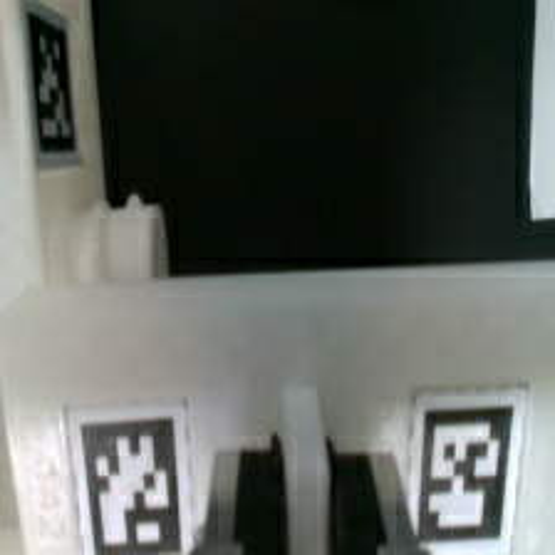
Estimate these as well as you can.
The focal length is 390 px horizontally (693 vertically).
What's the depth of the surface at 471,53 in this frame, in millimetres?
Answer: Approximately 145 mm.
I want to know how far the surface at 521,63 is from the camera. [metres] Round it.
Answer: About 0.15 m from the camera.
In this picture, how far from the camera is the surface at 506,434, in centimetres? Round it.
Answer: Around 8 cm.
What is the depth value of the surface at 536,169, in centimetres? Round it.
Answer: 15 cm, roughly.
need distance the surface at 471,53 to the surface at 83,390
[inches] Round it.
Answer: 6 in or so.
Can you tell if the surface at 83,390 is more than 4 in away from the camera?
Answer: No.
